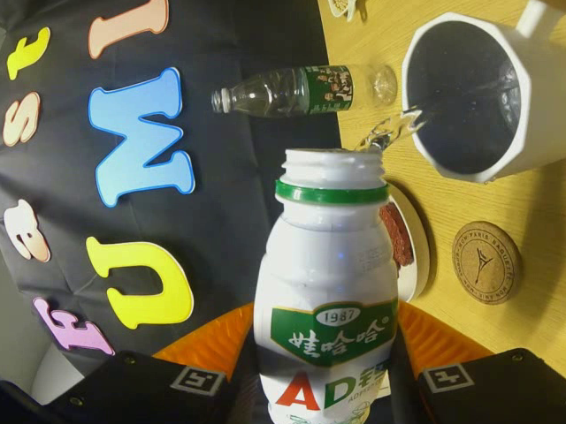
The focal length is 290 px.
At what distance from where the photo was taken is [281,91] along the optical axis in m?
0.275

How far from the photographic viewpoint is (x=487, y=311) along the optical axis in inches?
8.64

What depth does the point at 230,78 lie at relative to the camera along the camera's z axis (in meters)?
0.595

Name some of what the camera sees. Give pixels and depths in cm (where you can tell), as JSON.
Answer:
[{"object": "clear plastic bottle", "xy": [304, 91]}, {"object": "cup", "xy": [506, 94]}, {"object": "round cork coaster", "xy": [485, 262], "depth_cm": 21.4}]

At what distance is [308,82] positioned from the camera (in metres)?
0.278

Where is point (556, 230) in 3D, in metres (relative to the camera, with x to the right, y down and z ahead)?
(0.183, 0.021, 0.131)

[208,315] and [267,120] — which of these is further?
[208,315]

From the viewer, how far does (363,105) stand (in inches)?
12.09

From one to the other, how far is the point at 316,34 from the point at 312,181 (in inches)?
26.59

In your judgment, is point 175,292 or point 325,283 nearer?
point 325,283

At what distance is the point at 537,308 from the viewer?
153 millimetres

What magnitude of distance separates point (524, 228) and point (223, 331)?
21.6 centimetres

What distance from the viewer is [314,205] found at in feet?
0.296

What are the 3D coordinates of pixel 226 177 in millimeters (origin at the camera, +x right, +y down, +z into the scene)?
(-129, -88, 648)

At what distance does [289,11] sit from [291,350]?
76.9 cm

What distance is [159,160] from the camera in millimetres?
637

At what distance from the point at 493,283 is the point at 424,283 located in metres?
0.111

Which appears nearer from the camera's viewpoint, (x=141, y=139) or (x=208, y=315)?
(x=141, y=139)
